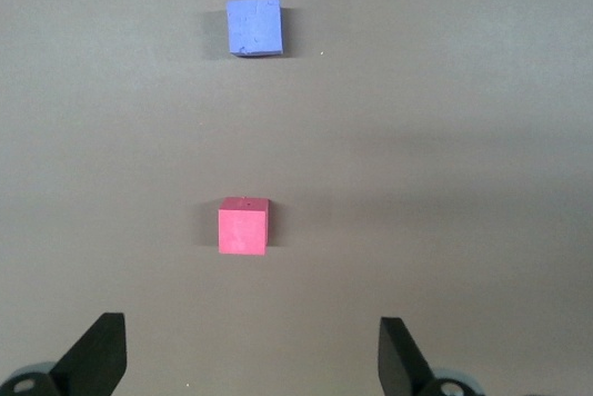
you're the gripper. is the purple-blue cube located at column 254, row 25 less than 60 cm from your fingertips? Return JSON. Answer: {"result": true}
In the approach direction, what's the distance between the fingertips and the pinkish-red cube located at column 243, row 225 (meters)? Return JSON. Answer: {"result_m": 0.383}
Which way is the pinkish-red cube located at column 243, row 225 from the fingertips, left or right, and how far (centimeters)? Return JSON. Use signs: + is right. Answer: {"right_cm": -3.6}
